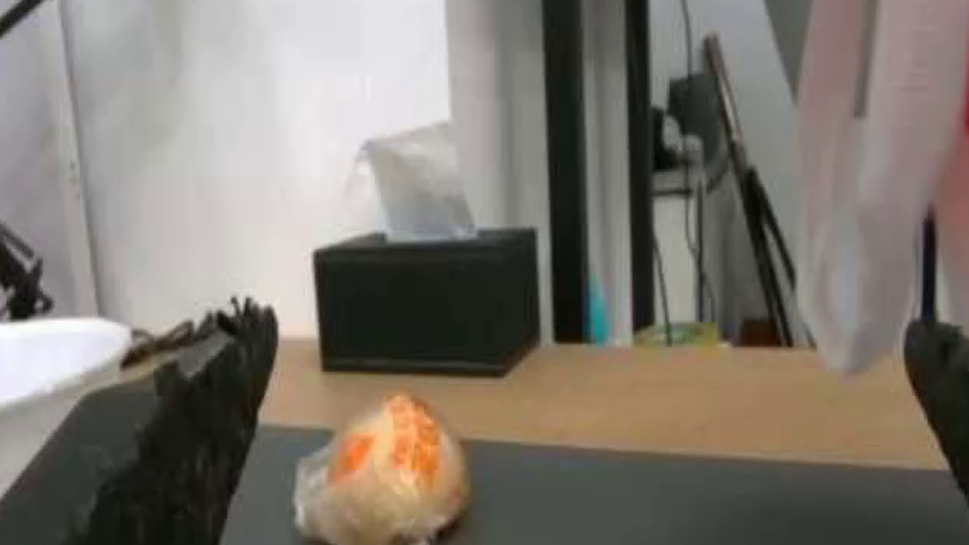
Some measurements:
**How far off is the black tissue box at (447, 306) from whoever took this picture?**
71.6 cm.

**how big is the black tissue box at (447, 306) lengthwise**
22.4 cm.

